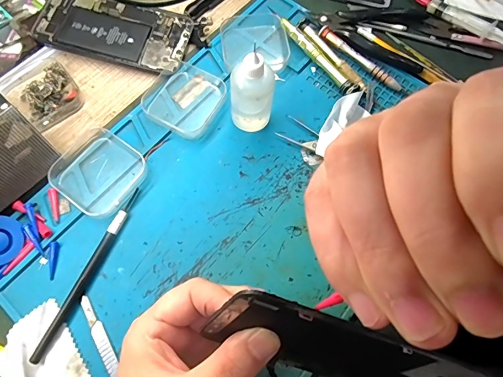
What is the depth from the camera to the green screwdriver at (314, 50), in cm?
35.3
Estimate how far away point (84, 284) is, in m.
0.274
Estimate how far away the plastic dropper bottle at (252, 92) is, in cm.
29.5
